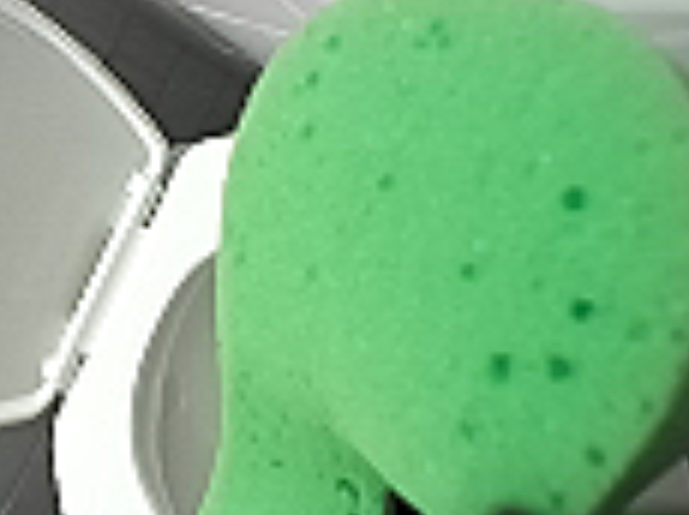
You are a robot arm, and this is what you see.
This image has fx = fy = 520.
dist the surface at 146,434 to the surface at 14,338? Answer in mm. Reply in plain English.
I get 150 millimeters.
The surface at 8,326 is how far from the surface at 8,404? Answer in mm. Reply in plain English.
~73 millimeters
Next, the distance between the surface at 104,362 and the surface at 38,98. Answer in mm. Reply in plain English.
227 millimeters
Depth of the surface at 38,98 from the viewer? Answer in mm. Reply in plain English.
It's about 420 millimeters away.
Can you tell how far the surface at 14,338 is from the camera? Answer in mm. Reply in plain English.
Somewhere near 469 millimeters.
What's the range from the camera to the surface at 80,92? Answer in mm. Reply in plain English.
Maybe 431 millimeters.
